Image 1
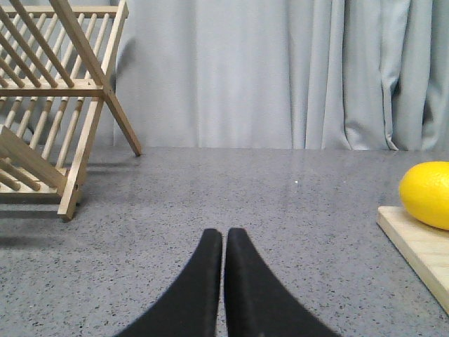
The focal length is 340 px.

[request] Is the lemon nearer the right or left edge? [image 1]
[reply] right
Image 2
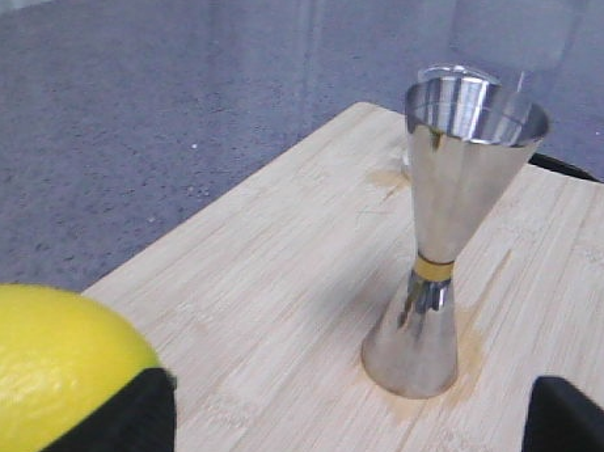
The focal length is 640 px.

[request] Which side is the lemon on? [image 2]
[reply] left
